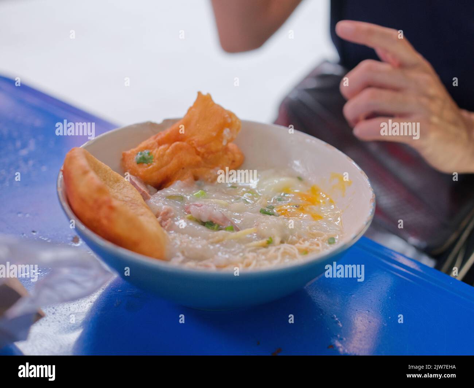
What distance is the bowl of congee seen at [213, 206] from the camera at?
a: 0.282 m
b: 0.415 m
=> b
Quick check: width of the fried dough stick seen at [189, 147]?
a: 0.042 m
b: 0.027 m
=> a
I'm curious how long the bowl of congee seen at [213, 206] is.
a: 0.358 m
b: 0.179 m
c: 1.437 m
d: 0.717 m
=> b
